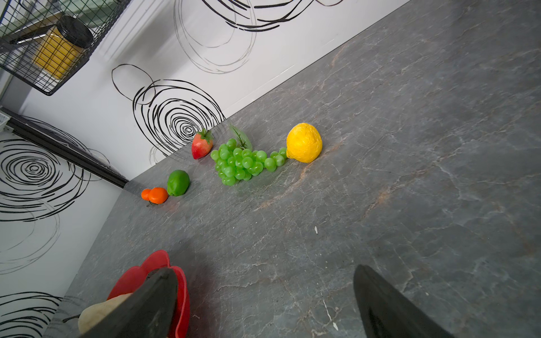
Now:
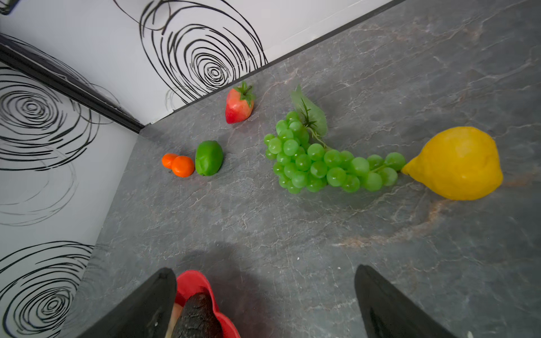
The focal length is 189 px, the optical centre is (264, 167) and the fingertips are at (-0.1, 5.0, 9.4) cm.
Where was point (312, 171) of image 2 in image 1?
[236, 164]
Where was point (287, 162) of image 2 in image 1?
[223, 164]
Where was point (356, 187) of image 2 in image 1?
[261, 168]
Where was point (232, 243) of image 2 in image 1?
[191, 237]
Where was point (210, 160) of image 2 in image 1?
[178, 182]
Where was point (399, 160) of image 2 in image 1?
[284, 150]
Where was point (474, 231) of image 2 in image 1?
[318, 176]
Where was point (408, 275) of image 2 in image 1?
[290, 210]
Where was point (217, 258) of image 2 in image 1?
[179, 252]
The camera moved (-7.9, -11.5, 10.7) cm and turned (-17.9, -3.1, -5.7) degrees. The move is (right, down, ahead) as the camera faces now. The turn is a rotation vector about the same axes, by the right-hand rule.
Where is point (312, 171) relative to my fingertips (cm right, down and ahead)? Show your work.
Match in image 1: (236, 164)
Lens distortion: small
Corrected for the turn = (236, 164) rotated by (17.9, 3.1, 5.7) degrees = (249, 100)
Shift in y = 100 − 171 = -71 px
Pixels from centre = 100 − 167 = -67 px
Depth = (focal length × move down − pixels from centre × move ahead) ÷ shift = (189 × (-11.5) − (-67) × 10.7) ÷ (-71) = (-2173.5 − (-716.9)) ÷ (-71) = -1456.6 ÷ (-71) = 20.5 cm
Right of the camera = (x − centre x) × depth ÷ focal length = (312 − 264) × 20.5 ÷ 189 = 5.2 cm
Down from the camera = (y − centre y) × depth ÷ focal length = (171 − 167) × 20.5 ÷ 189 = 0.4 cm
From the fingertips = (right, down, depth) − fingertips = (5.2, 0.4, 20.5) − (-0.1, 5.0, 9.4) = (5.3, -4.6, 11.1) cm
Between the fingers? no
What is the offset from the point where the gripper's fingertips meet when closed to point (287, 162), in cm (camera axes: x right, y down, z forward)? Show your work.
Match in image 1: (223, 164)
Lens distortion: small
Corrected for the turn = (223, 164) rotated by (17.9, 3.1, 5.7) degrees = (235, 99)
Shift in y = 99 − 162 = -63 px
Pixels from centre = 99 − 167 = -68 px
Depth = (focal length × move down − pixels from centre × move ahead) ÷ shift = (189 × (-11.5) − (-68) × 10.7) ÷ (-63) = (-2173.5 − (-727.6)) ÷ (-63) = -1445.9 ÷ (-63) = 23.0 cm
Right of the camera = (x − centre x) × depth ÷ focal length = (287 − 264) × 23.0 ÷ 189 = 2.8 cm
Down from the camera = (y − centre y) × depth ÷ focal length = (162 − 167) × 23.0 ÷ 189 = -0.6 cm
From the fingertips = (right, down, depth) − fingertips = (2.8, -0.6, 23.0) − (-0.1, 5.0, 9.4) = (2.9, -5.6, 13.6) cm
Between the fingers? no
